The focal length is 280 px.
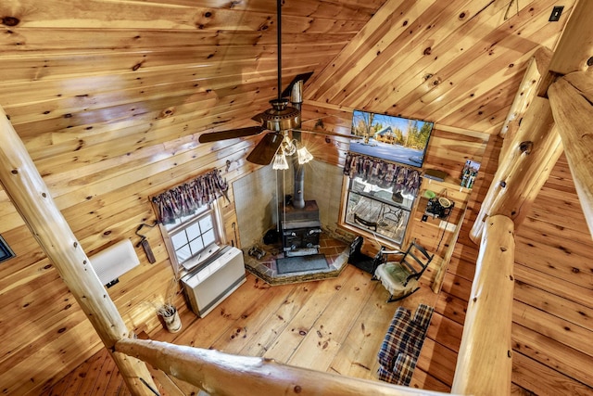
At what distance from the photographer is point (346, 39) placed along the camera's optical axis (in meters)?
3.40

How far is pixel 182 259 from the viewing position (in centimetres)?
406

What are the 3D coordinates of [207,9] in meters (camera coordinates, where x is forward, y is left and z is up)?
(1.65, 0.53, 1.12)

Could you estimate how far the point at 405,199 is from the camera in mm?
4488

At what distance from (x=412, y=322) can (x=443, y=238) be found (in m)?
1.44

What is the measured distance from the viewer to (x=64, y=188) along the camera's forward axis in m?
2.60

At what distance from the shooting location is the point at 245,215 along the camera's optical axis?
483 cm

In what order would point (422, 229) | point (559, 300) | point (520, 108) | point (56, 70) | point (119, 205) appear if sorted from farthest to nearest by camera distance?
point (422, 229), point (119, 205), point (520, 108), point (56, 70), point (559, 300)

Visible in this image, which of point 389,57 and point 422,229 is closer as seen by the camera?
point 389,57

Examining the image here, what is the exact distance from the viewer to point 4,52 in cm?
130

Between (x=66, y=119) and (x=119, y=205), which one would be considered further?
(x=119, y=205)

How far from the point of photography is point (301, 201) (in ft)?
16.0

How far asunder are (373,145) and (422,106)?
885 millimetres

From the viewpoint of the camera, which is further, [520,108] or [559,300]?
[520,108]

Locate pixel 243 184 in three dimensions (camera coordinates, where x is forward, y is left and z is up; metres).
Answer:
(4.56, 0.88, 0.23)

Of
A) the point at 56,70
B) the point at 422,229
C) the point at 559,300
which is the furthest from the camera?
the point at 422,229

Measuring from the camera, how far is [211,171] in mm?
3904

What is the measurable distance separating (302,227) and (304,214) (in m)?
0.23

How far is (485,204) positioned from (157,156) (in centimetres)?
322

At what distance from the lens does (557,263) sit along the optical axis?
1.46m

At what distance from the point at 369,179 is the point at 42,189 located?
154 inches

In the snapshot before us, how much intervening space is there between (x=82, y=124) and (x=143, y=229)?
4.99 ft

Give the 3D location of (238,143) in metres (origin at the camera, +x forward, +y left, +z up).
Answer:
(4.22, 0.88, 0.83)
